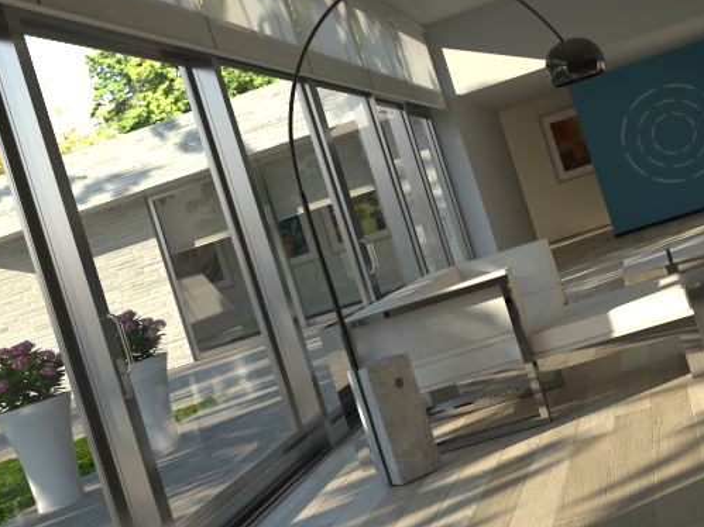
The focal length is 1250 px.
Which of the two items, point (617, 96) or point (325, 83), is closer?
point (325, 83)

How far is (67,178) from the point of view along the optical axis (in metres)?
4.58

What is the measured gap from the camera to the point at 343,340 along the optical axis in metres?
5.34

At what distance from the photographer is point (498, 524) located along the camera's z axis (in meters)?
3.82

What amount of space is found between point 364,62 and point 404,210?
123 cm

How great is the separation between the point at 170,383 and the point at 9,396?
103cm

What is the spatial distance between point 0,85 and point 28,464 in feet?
4.48

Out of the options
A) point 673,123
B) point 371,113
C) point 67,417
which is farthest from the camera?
point 673,123

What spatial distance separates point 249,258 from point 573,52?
193cm

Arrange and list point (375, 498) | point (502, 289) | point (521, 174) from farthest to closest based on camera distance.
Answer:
1. point (521, 174)
2. point (502, 289)
3. point (375, 498)

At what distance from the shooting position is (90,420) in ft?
14.8

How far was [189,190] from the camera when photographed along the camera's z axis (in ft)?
19.2

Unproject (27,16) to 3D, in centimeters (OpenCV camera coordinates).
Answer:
(-119, -91, 466)

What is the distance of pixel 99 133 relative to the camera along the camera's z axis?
5.08 m

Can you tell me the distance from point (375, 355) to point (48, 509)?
171 cm

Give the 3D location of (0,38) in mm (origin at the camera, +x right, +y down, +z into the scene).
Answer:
(-1245, -802, 4505)

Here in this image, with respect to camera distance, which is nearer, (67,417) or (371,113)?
(67,417)

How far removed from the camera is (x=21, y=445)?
4.05 m

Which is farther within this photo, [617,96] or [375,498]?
[617,96]

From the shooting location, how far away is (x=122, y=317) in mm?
4786

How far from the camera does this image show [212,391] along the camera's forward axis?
541cm

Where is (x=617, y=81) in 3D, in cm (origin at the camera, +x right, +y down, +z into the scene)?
(358, -247, 1661)

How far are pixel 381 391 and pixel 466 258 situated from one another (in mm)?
8680
